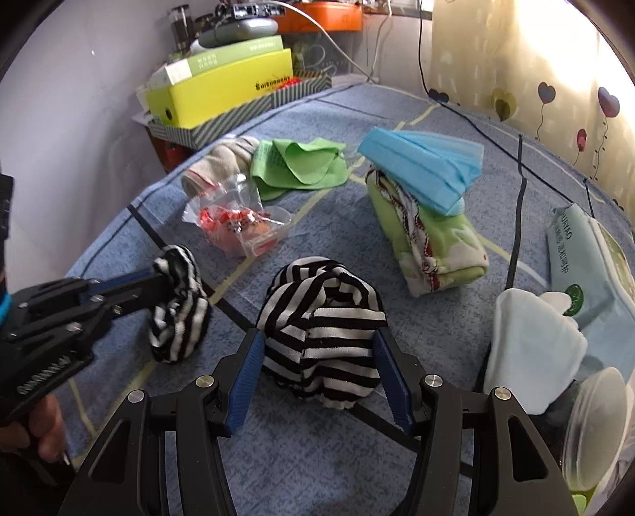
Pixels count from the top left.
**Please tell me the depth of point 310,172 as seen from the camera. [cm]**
21.2 cm.

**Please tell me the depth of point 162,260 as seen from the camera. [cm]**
12.8 cm.

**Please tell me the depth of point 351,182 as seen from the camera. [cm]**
21.2 cm.

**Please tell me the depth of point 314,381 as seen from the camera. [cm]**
10.9 cm.

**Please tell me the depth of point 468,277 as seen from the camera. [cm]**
12.5 cm.

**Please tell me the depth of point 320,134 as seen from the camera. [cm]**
27.2 cm.

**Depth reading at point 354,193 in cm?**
20.3 cm.

